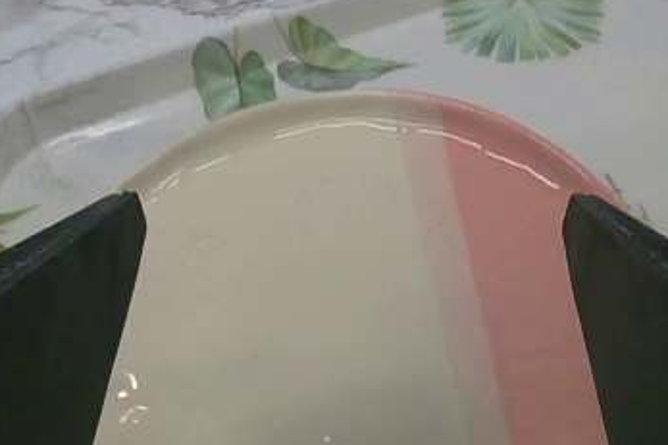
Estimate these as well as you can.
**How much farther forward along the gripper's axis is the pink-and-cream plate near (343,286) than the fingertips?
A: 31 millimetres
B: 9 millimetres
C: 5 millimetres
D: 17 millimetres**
A

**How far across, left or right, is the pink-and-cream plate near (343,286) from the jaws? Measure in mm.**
left: 7 millimetres

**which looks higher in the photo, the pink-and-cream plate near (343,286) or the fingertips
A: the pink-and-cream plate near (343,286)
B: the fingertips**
B

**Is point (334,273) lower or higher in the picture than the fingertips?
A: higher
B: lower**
B

